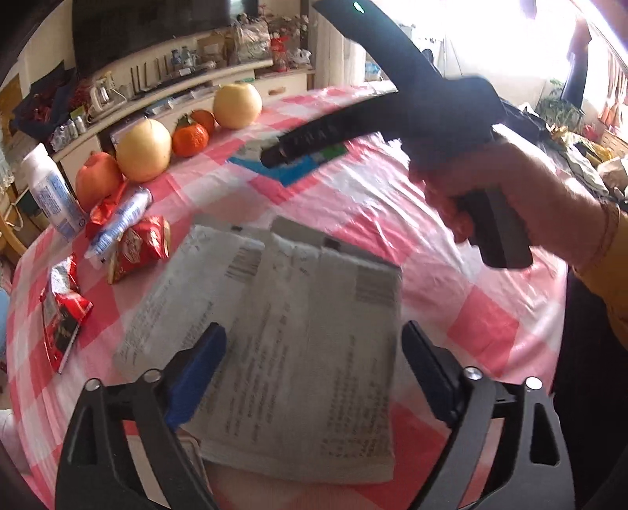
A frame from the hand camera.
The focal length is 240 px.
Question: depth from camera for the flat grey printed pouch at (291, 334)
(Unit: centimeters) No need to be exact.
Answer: 12 centimeters

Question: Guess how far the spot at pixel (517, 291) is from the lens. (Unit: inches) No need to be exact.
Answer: 6 inches

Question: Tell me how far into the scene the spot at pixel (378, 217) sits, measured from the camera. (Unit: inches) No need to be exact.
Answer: 8 inches

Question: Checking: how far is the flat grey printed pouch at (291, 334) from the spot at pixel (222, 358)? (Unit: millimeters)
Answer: 38 millimeters

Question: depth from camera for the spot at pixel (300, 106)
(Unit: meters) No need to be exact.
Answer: 0.39 meters

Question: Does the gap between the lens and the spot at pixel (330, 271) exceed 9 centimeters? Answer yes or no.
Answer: Yes

